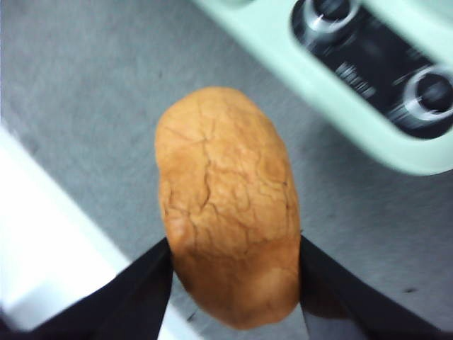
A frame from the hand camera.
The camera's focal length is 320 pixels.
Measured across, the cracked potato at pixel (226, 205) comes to 4.8 cm.
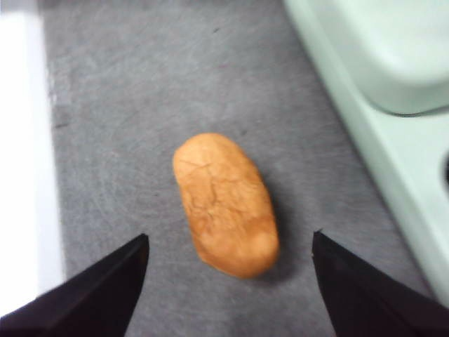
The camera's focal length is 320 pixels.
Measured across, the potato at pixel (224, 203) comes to 5.0 cm.
